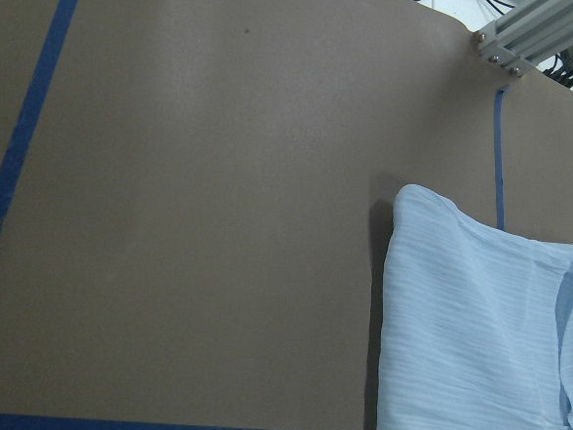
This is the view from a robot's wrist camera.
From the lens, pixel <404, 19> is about 0.439 m away.
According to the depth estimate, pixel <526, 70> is 0.486 m from the camera.
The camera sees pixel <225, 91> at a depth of 0.329 m.
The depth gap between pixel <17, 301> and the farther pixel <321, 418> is 0.062 m.
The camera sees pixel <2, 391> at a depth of 0.229 m.
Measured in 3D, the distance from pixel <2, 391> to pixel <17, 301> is 0.045 m.
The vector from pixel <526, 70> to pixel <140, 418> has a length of 0.493 m.
